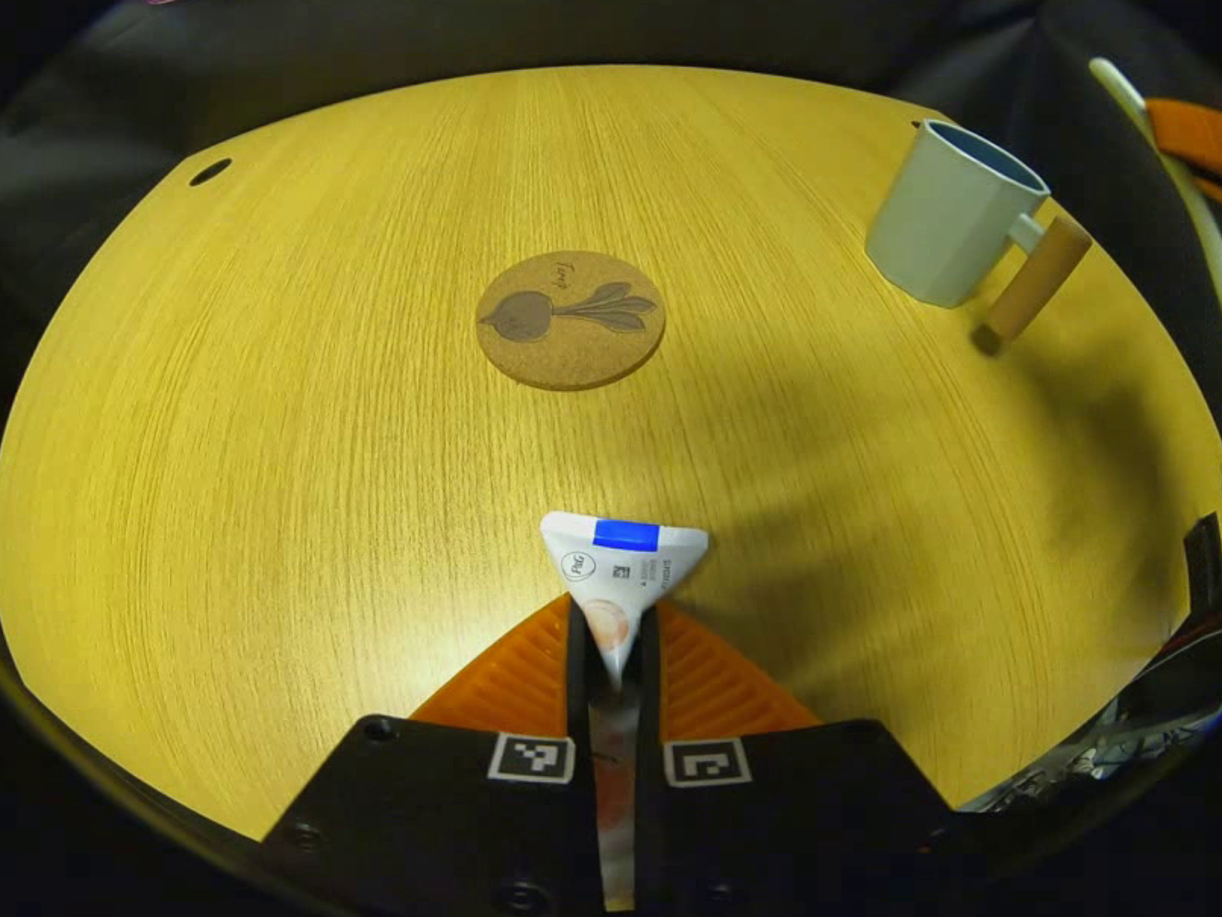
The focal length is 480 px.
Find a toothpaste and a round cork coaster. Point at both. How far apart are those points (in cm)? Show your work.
Toothpaste: pixel (626, 561), depth ~ 13.1 cm
Round cork coaster: pixel (572, 308), depth ~ 20.9 cm
Offset in the image plane ~ 10.2 cm
Depth offset = 20.9 - 13.1 = 7.8 cm
Total distance = sqrt(offset in the image plane**2 + depth offset**2) = sqrt(10.2**2 + 7.8**2) = 12.8 cm
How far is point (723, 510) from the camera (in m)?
0.17
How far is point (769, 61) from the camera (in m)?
0.48
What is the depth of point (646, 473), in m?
0.17
